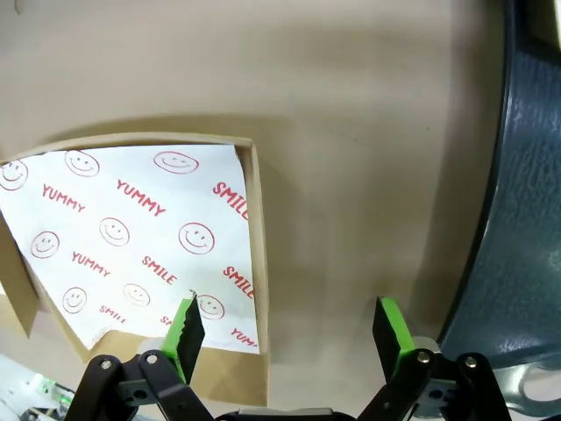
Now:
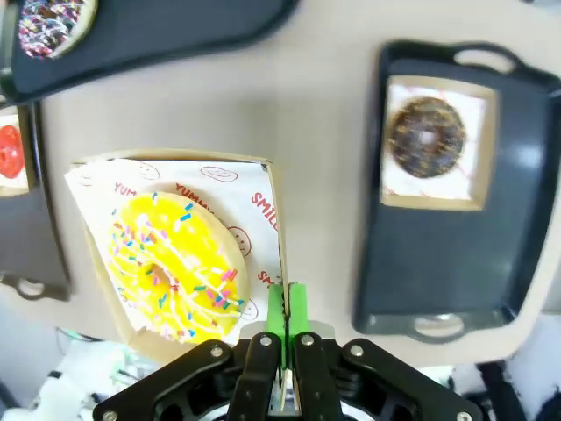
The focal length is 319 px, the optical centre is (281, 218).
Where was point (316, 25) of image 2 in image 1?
out of view
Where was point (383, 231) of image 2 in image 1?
[521, 164]
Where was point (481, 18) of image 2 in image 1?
out of view
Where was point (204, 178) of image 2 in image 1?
moved
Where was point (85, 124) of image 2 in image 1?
out of view
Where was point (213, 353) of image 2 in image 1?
on the gripper
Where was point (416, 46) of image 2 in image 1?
out of view
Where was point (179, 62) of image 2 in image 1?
out of view
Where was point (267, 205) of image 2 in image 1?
moved
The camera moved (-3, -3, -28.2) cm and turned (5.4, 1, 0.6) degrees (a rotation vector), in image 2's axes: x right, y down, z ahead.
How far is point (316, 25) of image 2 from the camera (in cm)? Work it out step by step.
In image 1: out of view, so can't triangulate
Estimated depth: about 31.9 cm
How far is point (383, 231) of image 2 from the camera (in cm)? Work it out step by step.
In image 1: (521, 164)
Lens distortion: too large to triangulate
Estimated depth: about 39.4 cm
